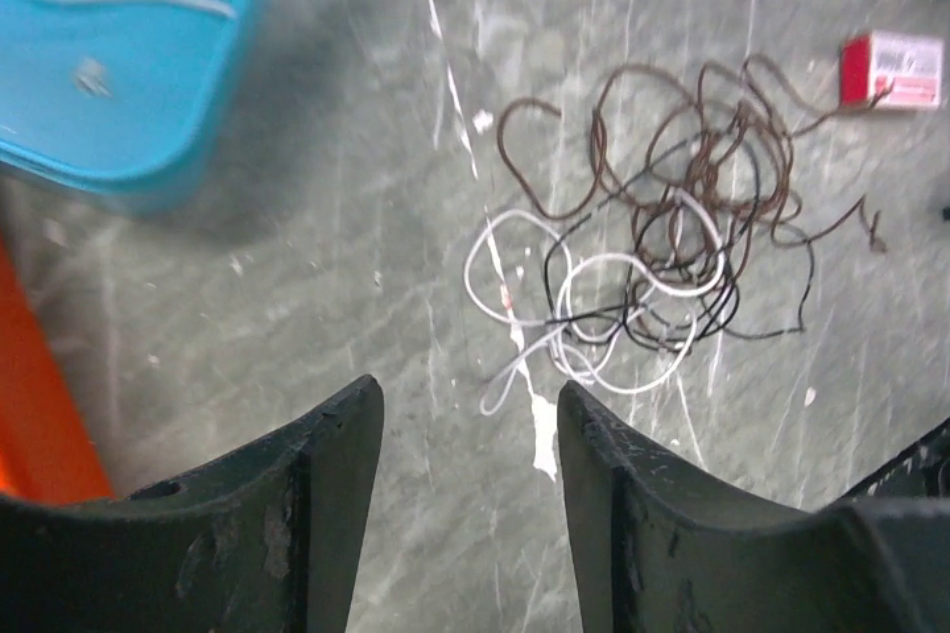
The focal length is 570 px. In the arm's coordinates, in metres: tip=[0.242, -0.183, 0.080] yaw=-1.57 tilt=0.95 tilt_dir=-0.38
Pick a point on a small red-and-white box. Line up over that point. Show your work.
Small red-and-white box: at (891, 60)
Spot straight below the gripper: (389, 361)
Offset right in the image ~ 0.271 m
Offset up in the image ~ 0.157 m
Image right, in the arm's axes = (cos(yaw), sin(yaw)) = (cos(-1.57), sin(-1.57)) = (0.001, -1.000)
Image up, in the arm's axes = (-sin(yaw), cos(yaw)) = (1.000, 0.001)
Move = offset right * image right + offset up * image up = 0.271 * (0.001, -1.000) + 0.157 * (1.000, 0.001) = (0.157, -0.271) m
Target = tip + move = (0.242, -0.183) + (0.157, -0.271) = (0.399, -0.454) m
Distance to move = sqrt(0.157**2 + (-0.271)**2) = 0.313 m
Lined up before the move (within 0.02 m)? 0.313 >= 0.02, so no
